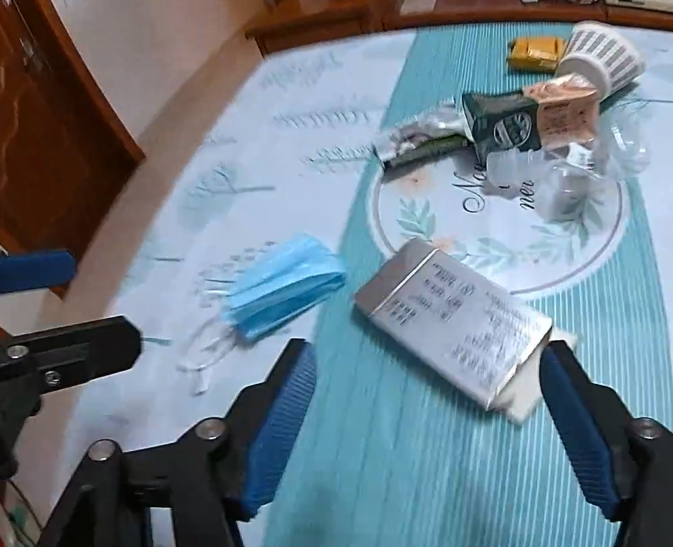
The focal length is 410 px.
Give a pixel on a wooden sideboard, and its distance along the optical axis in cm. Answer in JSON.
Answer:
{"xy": [316, 14], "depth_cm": 123.4}

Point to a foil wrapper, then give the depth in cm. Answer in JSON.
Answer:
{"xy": [420, 141], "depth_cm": 33.0}

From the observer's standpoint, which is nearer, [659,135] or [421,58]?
[659,135]

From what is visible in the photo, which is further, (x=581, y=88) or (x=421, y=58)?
(x=421, y=58)

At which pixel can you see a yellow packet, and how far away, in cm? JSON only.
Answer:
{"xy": [534, 52], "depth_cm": 34.7}

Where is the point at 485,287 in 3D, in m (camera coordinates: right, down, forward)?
(0.087, 0.009, 0.228)

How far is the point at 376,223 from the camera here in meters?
0.314

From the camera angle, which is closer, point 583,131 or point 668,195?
point 668,195

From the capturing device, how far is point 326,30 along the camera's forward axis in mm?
1279

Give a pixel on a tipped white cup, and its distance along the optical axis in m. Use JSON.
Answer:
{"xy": [604, 57], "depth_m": 0.275}

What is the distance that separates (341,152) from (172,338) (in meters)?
0.229

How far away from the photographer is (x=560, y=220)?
0.258 m

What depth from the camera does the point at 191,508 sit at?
6.3 cm

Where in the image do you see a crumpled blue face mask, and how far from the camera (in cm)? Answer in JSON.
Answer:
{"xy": [284, 287], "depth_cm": 27.6}

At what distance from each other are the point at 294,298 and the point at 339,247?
2.19 inches

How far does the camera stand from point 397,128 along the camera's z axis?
0.347 metres

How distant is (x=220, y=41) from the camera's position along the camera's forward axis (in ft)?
8.533

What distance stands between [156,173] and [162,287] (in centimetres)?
189.1

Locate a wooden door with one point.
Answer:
(6,72)

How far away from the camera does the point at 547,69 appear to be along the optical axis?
347 mm

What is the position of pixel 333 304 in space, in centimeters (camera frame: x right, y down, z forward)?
(-0.3, 2.2, 28.7)

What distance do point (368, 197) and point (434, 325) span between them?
0.471ft

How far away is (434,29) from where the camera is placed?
478 mm
